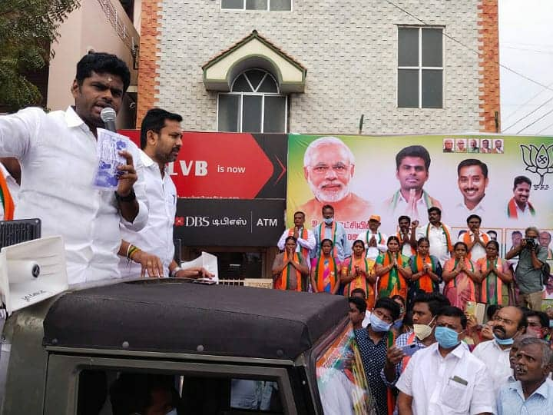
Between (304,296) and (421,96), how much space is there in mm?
11163

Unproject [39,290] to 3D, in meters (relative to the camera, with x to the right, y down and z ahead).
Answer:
(-0.66, 0.23, 1.63)

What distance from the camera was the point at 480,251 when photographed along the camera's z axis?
8.75 m

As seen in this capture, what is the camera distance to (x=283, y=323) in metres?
1.56

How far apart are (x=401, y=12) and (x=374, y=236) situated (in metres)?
6.02

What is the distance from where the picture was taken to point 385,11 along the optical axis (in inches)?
497

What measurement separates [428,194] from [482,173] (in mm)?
940

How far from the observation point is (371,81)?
12469mm

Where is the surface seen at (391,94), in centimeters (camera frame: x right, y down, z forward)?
(243, -238, 1245)

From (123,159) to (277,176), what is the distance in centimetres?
740

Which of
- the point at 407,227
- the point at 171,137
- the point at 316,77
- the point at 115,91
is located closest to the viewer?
the point at 115,91

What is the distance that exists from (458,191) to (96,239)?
7.94 meters

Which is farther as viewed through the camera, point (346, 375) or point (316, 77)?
point (316, 77)

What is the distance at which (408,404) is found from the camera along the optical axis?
13.2ft

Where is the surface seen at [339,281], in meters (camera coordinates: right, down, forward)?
(0.92, 1.08, 8.58)

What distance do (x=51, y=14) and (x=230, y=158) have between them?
152 inches

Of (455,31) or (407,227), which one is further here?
(455,31)

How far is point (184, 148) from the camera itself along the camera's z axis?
9.54 metres

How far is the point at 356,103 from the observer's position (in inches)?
489

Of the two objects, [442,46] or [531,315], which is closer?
[531,315]

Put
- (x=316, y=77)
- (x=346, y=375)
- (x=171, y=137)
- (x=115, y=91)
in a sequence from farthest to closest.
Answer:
(x=316, y=77)
(x=171, y=137)
(x=115, y=91)
(x=346, y=375)

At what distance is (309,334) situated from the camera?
1.58 meters

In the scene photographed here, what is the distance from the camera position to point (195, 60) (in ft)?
41.1
